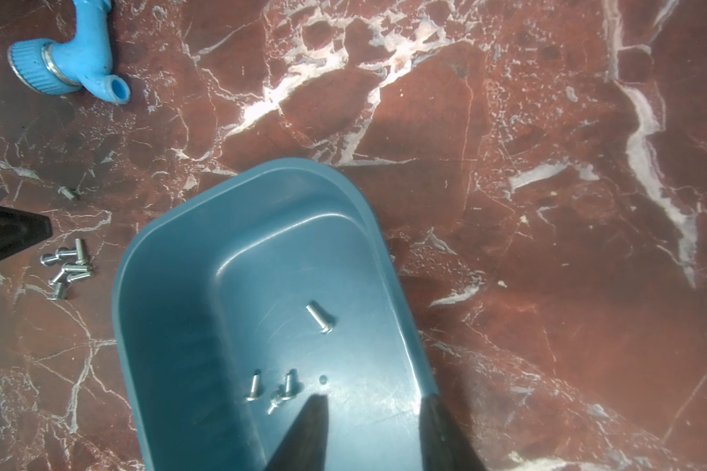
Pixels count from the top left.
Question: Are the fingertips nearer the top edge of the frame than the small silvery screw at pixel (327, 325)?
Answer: No.

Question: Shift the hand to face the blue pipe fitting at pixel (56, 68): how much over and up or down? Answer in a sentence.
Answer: For a straight-on approach to the blue pipe fitting at pixel (56, 68), shift the end effector 265 mm to the left and 107 mm up.

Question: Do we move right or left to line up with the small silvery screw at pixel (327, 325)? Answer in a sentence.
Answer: Compared with the jaws, the small silvery screw at pixel (327, 325) is off to the left.

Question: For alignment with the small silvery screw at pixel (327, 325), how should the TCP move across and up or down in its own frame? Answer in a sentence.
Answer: To center the small silvery screw at pixel (327, 325) on the tool axis, the gripper moves 33 mm to the left and 47 mm down.

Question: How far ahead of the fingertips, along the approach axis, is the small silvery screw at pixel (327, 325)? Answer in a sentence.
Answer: Projected onto the approach axis, the distance from the fingertips to the small silvery screw at pixel (327, 325) comes to 93 mm.

